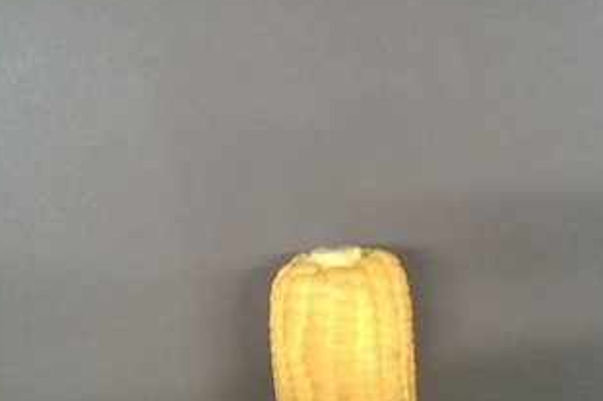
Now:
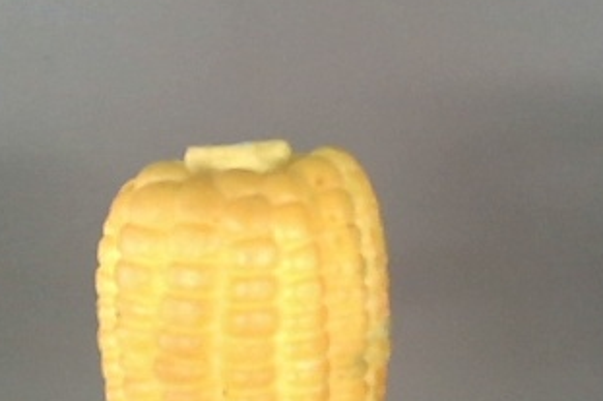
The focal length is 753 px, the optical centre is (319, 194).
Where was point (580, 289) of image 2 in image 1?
out of view
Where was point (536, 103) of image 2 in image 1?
out of view
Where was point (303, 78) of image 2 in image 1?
[277, 236]
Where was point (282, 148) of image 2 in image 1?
moved
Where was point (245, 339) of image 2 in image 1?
moved
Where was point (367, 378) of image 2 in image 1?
moved
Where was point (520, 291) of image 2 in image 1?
out of view
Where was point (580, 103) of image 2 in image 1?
out of view
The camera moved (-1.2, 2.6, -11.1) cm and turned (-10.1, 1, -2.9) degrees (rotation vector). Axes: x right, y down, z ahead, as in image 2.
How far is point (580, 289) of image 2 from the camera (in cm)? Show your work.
In image 1: out of view, so can't triangulate
Estimated depth ≈ 42.3 cm
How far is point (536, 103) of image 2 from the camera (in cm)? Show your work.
In image 1: out of view, so can't triangulate
Estimated depth ≈ 39.6 cm
